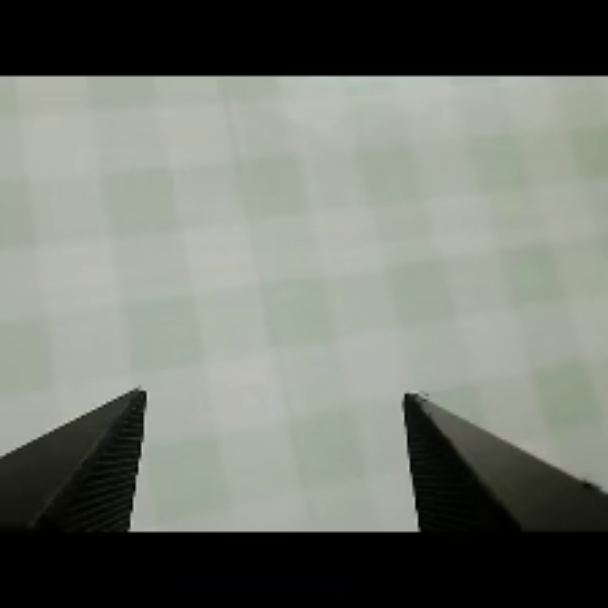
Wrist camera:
Camera-to-point (x=297, y=180) range, in millimeters? No need to be exact.
Answer: 400 mm
please estimate depth for point (x=384, y=177)
[millimeters] No need to be exact.
Answer: 414 mm
Tell me if point (x=584, y=335) is beyond 1000 mm from the camera.
Answer: nope
Please compute the straight-line distance between point (x=584, y=335) and point (x=99, y=267). [millimeters] No need to be exact.
Answer: 303 mm
Estimate how far from the lens point (x=99, y=267) is. [millimeters] No need to be exact.
Answer: 360 mm
Distance, point (x=557, y=172) to point (x=384, y=177), in millimeters? No need to be exact.
Answer: 128 mm
depth from camera for point (x=557, y=172)
[millimeters] No need to be exact.
Answer: 446 mm
does point (x=58, y=403) sit further than 190 mm away from the lens
Answer: yep
